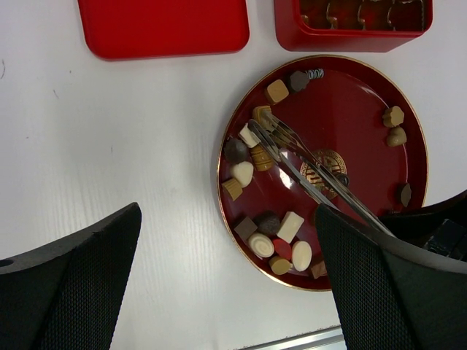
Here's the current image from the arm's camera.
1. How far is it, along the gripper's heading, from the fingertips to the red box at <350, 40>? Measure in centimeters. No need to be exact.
Still 26 cm.
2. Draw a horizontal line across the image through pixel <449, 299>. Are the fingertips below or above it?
The fingertips appear above pixel <449, 299> in the image.
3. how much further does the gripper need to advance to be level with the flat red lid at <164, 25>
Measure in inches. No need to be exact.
That'd be 10 in.
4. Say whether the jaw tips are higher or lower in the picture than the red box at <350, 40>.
The jaw tips are lower in the picture.
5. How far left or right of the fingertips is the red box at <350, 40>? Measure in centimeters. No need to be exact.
From here, 15 cm right.
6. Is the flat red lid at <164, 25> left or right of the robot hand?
Left, judging by the image.
